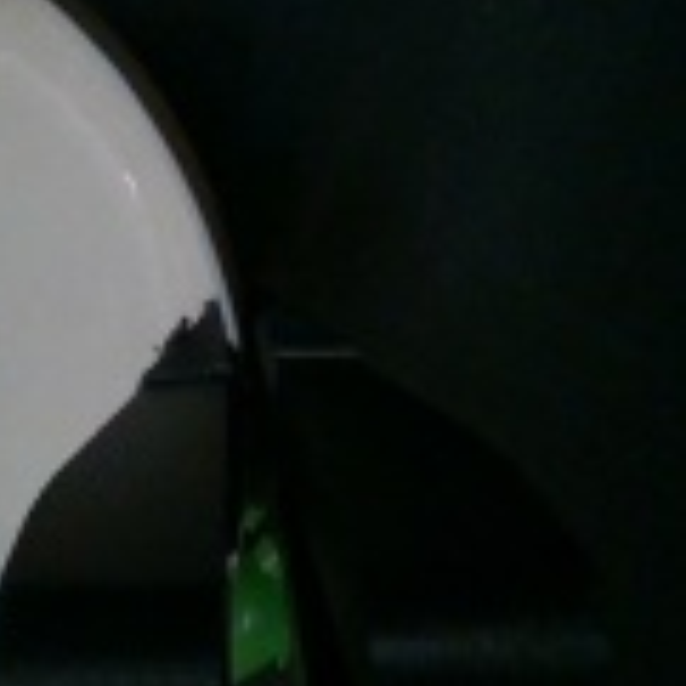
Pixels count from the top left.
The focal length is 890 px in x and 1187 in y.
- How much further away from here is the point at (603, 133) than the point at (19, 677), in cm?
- Looks like 11.7 centimetres.
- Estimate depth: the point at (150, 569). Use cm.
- Looks like 7.7 centimetres.
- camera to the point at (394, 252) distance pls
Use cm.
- 18.8 centimetres from the camera.
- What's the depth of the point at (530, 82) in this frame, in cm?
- Estimated at 18.3 centimetres.
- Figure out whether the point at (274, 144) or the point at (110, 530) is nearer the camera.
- The point at (110, 530), it seems.
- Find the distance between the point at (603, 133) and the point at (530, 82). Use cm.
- Just about 1.7 centimetres.
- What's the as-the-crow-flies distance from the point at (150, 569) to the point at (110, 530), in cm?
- About 0.7 centimetres.
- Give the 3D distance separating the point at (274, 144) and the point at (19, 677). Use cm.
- approx 12.2 centimetres
